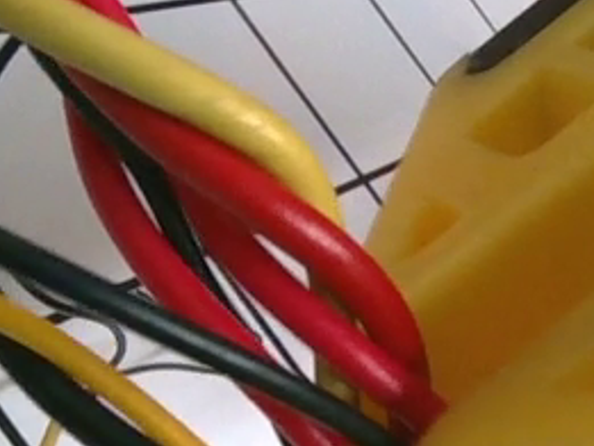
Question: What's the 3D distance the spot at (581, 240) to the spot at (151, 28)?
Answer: About 32.6 centimetres

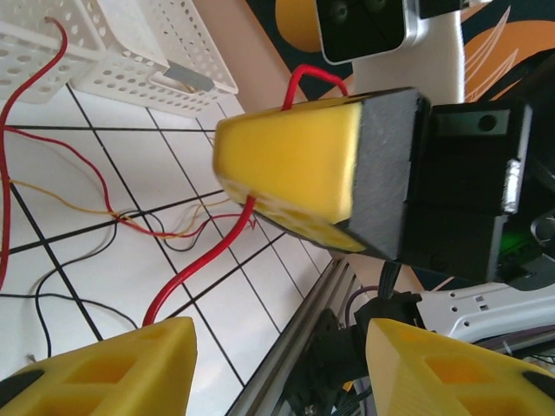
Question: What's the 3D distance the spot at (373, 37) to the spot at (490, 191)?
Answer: About 7.9 centimetres

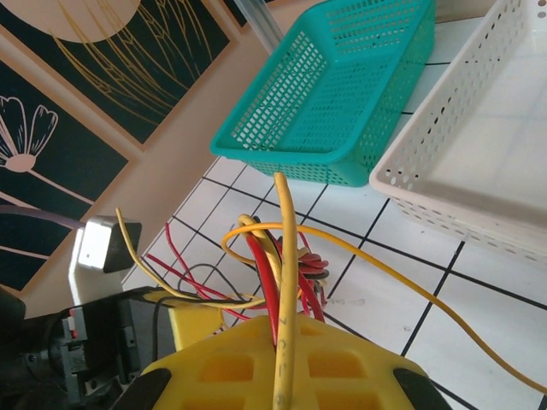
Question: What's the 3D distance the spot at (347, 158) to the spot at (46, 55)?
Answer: About 53.0 centimetres

